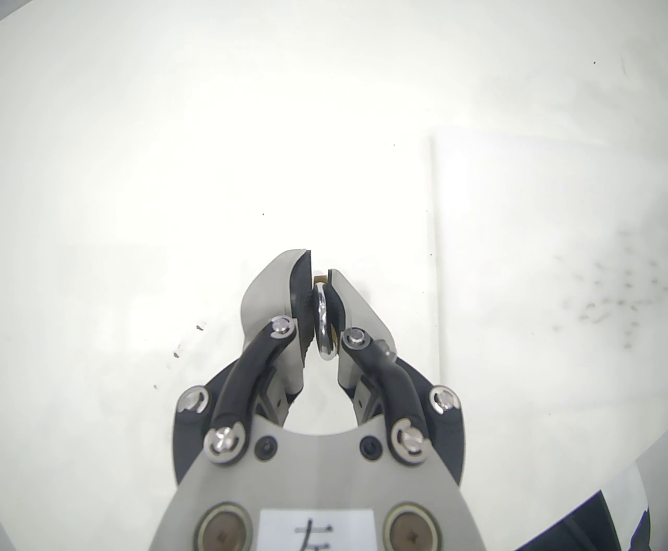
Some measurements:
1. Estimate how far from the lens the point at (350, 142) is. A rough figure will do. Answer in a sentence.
From the lens, the point at (350, 142) is about 7 in away.
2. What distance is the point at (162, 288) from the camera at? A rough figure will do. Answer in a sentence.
As far as I can tell, the point at (162, 288) is 7 in from the camera.
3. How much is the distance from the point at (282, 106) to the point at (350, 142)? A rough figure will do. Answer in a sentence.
The segment joining the point at (282, 106) and the point at (350, 142) has a length of 2 in.
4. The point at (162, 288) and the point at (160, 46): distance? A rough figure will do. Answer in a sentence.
The point at (162, 288) and the point at (160, 46) are 7 in apart.
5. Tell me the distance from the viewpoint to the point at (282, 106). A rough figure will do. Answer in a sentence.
The point at (282, 106) lies at roughly 7 in from the camera.
